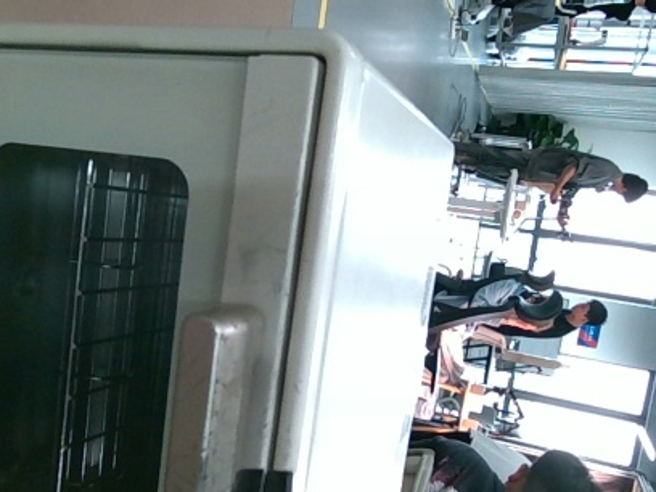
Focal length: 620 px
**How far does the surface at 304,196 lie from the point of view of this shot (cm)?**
18.1 centimetres

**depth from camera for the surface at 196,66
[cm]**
19.1 centimetres

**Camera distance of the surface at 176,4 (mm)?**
446 millimetres

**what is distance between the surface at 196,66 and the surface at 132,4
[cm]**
24.9 centimetres

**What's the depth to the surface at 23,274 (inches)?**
10.0 inches

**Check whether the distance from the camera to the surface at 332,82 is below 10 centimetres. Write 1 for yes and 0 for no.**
0

